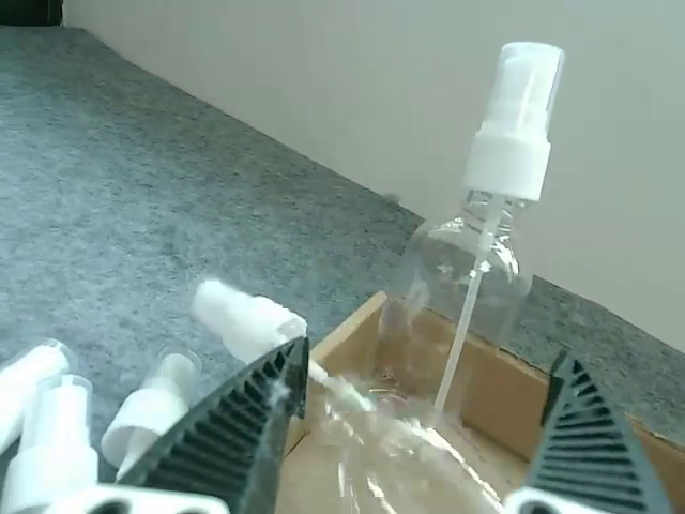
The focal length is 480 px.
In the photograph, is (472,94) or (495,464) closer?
(495,464)

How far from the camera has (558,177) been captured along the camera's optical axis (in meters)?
0.326

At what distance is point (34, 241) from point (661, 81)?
350mm

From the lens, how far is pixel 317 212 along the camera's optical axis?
0.342 metres

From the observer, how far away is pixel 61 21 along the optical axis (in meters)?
0.556

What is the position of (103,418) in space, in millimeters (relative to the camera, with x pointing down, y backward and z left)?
(56, -169, 87)

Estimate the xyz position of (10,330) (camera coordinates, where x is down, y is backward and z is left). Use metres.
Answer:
(0.028, -0.189, 0.135)

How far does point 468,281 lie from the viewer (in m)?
0.149

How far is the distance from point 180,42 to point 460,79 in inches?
11.43

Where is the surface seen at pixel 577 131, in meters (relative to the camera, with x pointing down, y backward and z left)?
(-0.081, -0.312, -0.143)

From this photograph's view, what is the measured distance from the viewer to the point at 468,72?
13.27 inches

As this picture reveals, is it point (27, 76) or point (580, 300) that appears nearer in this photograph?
point (580, 300)

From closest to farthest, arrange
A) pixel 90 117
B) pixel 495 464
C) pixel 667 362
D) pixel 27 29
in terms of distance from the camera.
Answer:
pixel 495 464
pixel 667 362
pixel 90 117
pixel 27 29

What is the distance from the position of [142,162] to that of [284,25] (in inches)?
6.70

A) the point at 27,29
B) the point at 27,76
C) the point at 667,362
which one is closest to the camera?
the point at 667,362

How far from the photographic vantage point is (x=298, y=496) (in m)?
0.162

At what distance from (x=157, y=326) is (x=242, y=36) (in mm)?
316

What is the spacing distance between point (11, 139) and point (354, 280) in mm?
241

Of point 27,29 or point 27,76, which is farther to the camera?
point 27,29

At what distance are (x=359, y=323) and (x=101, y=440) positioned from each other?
0.315 feet

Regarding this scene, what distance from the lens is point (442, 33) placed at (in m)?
0.339

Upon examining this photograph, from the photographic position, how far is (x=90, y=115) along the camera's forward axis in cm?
37.6

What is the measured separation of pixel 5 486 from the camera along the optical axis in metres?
0.128
